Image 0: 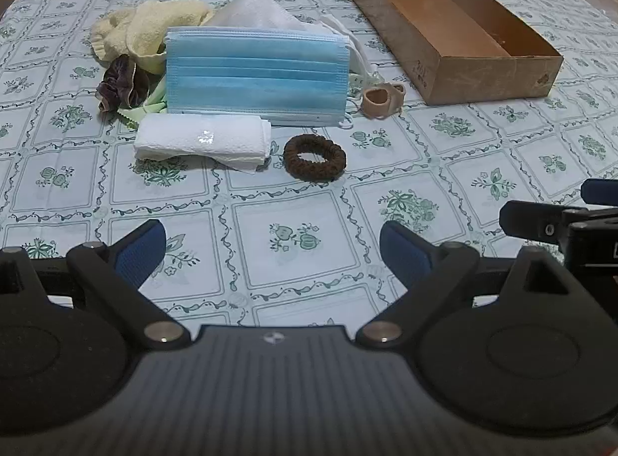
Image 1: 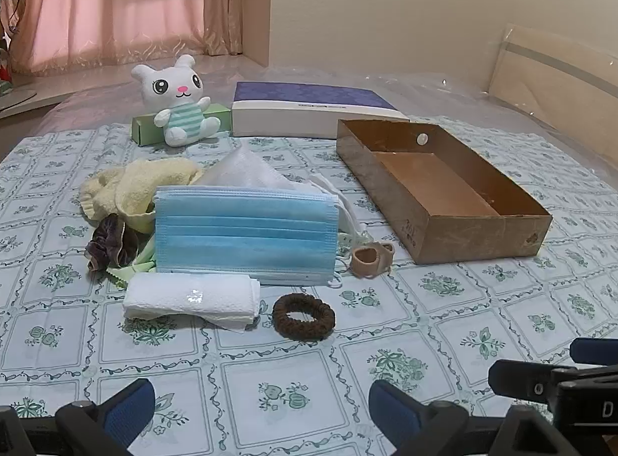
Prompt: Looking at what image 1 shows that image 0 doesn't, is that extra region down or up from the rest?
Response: up

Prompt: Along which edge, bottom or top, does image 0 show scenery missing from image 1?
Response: bottom

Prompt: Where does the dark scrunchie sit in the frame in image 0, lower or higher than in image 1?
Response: higher

